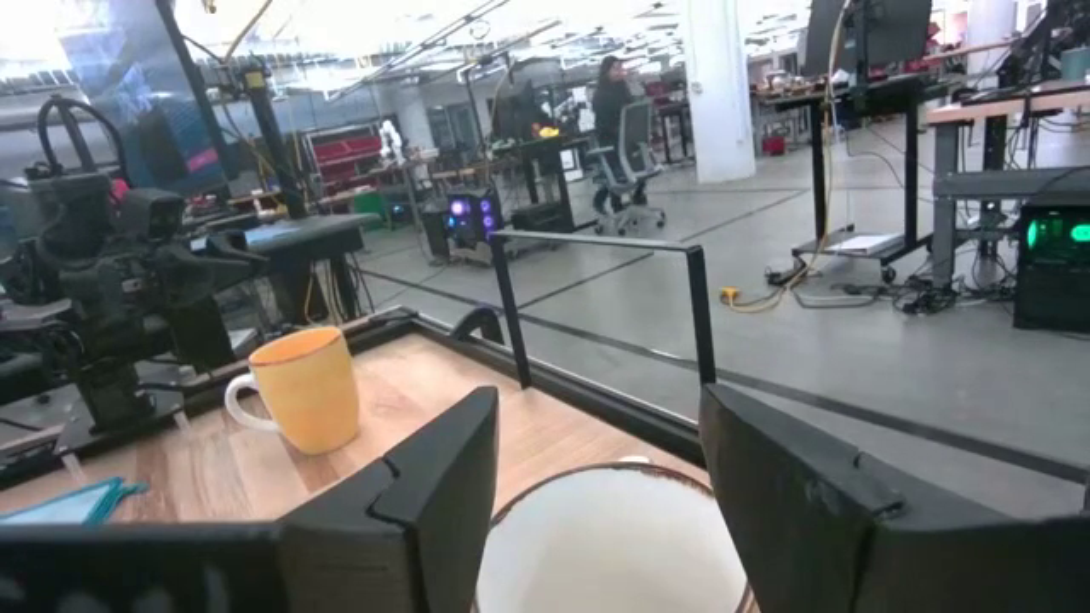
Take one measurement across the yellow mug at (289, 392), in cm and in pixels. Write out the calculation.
Real size ≈ 10.7 cm
Opposite edges: (280, 339), (300, 450)
Size in the image = √((300 − 280)² + (450 − 339)²) = 113 px
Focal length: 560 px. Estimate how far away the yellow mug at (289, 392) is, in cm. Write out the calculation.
Depth = focal length × real size / size in the image = 560 × 10.7 / 113 = 53.0 cm
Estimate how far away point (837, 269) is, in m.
3.052
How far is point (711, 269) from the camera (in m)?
3.533
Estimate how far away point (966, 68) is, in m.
2.400
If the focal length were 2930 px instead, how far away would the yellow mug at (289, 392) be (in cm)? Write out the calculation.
Depth = focal length × real size / size in the image = 2930 × 10.7 / 113 = 277.4 cm
